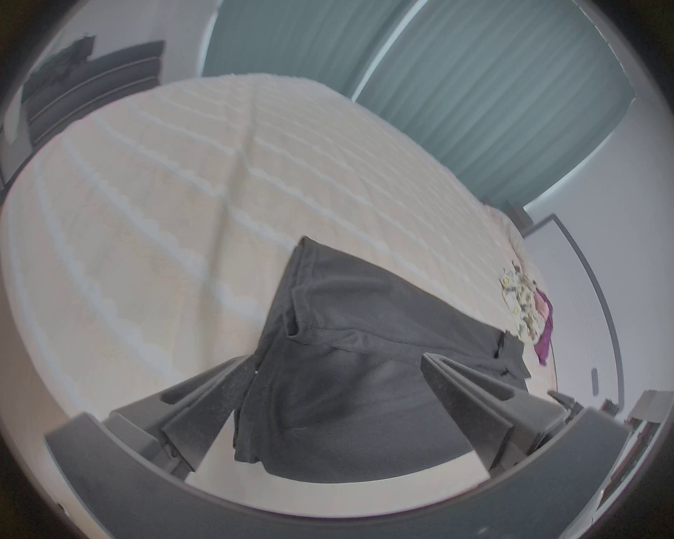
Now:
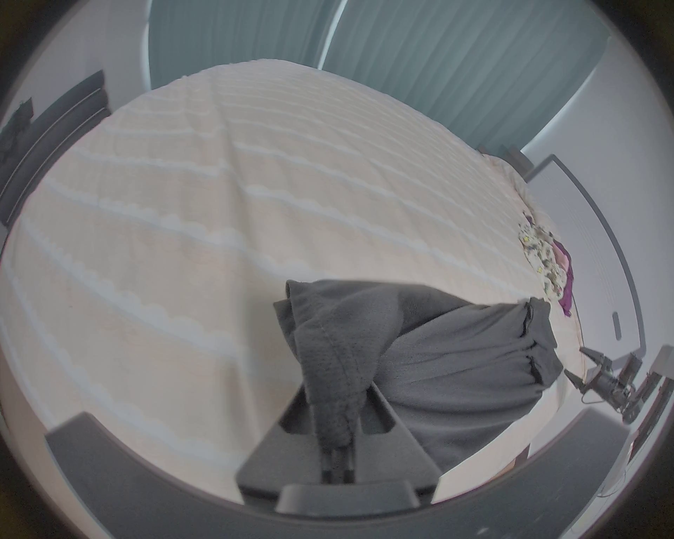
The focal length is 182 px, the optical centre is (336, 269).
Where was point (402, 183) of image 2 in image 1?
[383, 199]
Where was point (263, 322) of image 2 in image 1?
[226, 253]
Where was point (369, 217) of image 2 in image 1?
[341, 213]
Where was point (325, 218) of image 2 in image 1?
[303, 203]
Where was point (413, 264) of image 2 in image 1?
[369, 257]
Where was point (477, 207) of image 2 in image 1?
[458, 240]
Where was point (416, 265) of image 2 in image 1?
[372, 259]
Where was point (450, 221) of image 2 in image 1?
[422, 240]
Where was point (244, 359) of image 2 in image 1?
[200, 272]
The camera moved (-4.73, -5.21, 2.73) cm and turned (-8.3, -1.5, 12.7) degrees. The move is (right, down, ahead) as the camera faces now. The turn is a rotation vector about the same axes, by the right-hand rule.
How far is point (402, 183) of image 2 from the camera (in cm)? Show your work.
Same point in image 1: (383, 199)
Lens distortion: too large to triangulate
Depth ~ 27.7 cm
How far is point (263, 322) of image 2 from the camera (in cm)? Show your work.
Same point in image 1: (226, 253)
Lens distortion: too large to triangulate
Depth ~ 12.2 cm
